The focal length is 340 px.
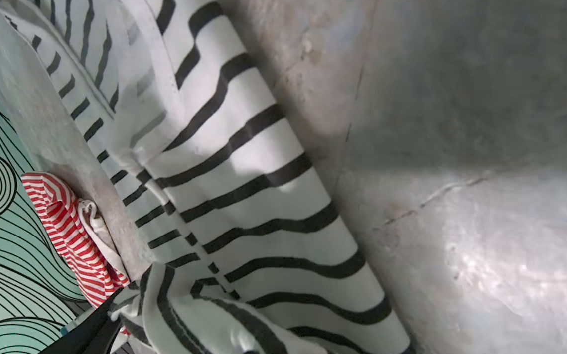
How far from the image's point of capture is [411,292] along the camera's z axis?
0.386 feet

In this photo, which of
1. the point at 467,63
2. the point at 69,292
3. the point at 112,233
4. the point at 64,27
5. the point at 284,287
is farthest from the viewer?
the point at 69,292

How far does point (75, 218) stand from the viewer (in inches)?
13.98

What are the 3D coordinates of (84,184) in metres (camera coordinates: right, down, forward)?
(-0.221, 0.008, 0.357)

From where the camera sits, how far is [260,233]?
0.137 meters

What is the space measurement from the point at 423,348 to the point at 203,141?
109mm

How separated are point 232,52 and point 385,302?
0.095 metres

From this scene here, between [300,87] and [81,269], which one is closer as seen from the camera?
[300,87]

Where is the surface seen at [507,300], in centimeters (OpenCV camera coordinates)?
(6.1, 3.2, 9.6)

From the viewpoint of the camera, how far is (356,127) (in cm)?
10.4

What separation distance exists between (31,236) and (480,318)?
693mm

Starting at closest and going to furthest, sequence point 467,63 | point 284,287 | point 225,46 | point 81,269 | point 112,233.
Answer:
point 467,63 → point 225,46 → point 284,287 → point 112,233 → point 81,269

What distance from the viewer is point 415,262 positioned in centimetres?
11.1

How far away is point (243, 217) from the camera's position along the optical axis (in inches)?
5.44

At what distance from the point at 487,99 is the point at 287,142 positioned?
56 mm

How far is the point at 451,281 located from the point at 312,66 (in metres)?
0.074

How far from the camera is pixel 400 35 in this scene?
0.277ft

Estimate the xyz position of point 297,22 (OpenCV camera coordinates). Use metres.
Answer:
(0.004, -0.043, 0.101)

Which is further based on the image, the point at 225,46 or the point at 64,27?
the point at 64,27

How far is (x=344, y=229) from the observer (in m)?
0.117

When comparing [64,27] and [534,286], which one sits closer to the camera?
[534,286]

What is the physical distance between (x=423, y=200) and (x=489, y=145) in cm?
2.3

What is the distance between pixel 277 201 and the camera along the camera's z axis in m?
0.120
